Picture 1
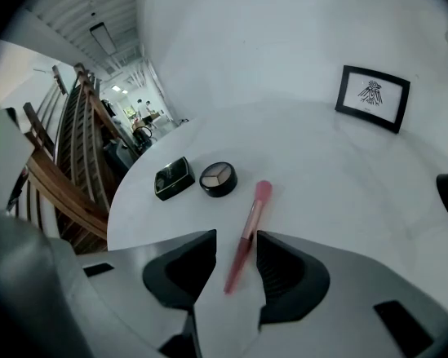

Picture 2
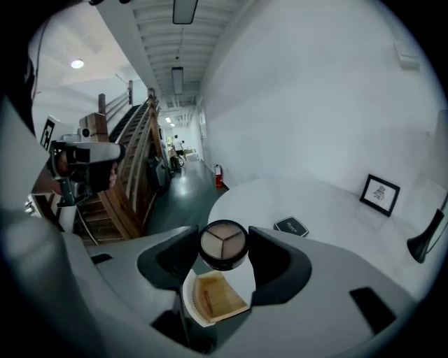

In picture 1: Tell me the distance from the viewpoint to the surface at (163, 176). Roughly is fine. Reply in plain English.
8 inches from the camera.

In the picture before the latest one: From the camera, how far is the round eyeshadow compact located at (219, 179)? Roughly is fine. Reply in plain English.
Its depth is about 6 inches.

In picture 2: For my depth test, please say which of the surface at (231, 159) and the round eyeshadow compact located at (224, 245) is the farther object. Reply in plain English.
The surface at (231, 159) is deeper.

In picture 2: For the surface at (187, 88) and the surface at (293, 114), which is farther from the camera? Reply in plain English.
It's the surface at (187, 88).

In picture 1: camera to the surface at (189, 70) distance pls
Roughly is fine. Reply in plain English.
It's roughly 30 inches from the lens.

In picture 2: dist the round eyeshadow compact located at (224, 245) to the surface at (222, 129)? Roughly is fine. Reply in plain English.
I'd say 68 inches.

